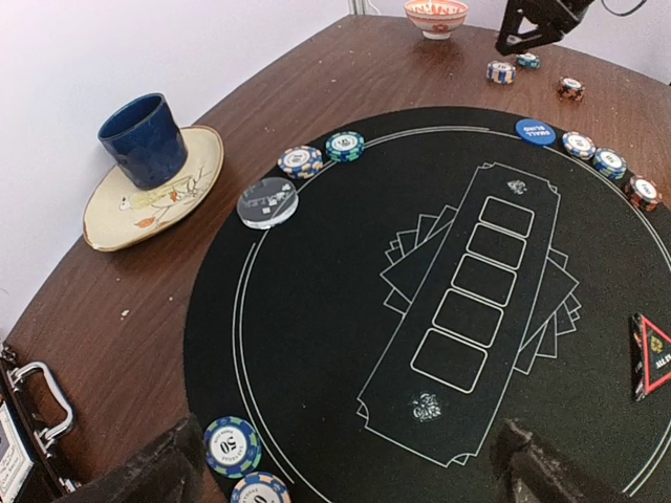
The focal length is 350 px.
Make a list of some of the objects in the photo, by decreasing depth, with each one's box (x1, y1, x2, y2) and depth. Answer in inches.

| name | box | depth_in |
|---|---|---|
| poker chip | [486, 61, 516, 84] | 16.3 |
| poker chip | [558, 78, 585, 102] | 14.9 |
| beige ceramic plate | [83, 126, 224, 252] | 14.2 |
| poker chip | [326, 131, 365, 162] | 13.9 |
| poker chip | [278, 146, 323, 179] | 13.6 |
| poker chip | [516, 119, 556, 146] | 13.4 |
| poker chip | [236, 177, 299, 229] | 12.9 |
| blue ceramic cup | [98, 93, 188, 190] | 12.4 |
| poker chip | [562, 132, 597, 160] | 12.4 |
| poker chip | [593, 148, 627, 180] | 11.5 |
| poker chip | [624, 175, 662, 212] | 10.3 |
| black poker mat | [185, 108, 671, 503] | 10.2 |
| poker chip | [204, 416, 262, 479] | 7.9 |

